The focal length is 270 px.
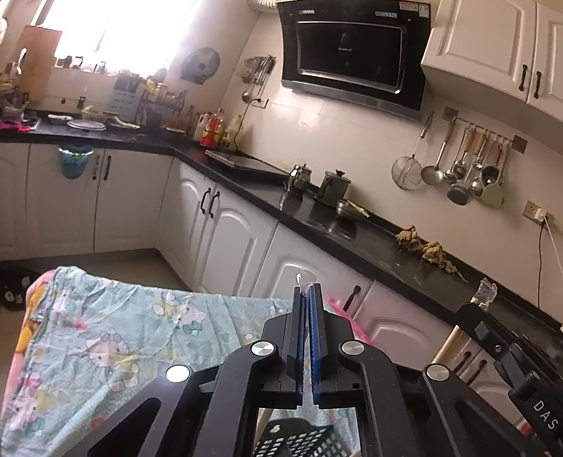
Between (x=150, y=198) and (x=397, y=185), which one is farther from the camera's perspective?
(x=150, y=198)

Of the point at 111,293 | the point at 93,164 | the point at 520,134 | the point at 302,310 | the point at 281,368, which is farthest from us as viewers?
the point at 93,164

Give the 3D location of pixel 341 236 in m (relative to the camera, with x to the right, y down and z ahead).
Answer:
(0.193, 0.025, 0.854)

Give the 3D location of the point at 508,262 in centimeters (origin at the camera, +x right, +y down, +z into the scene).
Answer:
(98.9, 14.8, 87.0)

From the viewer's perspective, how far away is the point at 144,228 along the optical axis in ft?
4.754

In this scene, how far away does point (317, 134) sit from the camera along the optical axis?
1470mm

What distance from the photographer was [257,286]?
3.370 ft

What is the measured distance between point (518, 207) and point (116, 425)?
52.57 inches

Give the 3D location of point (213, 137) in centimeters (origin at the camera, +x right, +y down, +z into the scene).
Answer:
(-44.9, -59.4, 166.5)

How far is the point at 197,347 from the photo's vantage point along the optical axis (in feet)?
1.499

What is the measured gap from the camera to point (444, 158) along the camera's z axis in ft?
3.425

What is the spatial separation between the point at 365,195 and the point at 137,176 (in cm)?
119.0

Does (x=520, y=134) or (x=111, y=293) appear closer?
(x=111, y=293)

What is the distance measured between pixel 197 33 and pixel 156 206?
129.6 cm

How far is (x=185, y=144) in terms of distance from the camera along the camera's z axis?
153.1 cm

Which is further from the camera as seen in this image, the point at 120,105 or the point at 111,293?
the point at 120,105

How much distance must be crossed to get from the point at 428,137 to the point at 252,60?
143.0 cm

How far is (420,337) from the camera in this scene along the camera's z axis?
64.4cm

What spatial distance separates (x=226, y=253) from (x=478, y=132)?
1266 millimetres

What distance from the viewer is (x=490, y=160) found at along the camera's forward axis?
2.945 feet

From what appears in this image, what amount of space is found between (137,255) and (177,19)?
165.2 centimetres

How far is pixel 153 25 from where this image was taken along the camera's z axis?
1307mm

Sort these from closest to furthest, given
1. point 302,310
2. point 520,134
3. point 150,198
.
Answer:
1. point 302,310
2. point 520,134
3. point 150,198
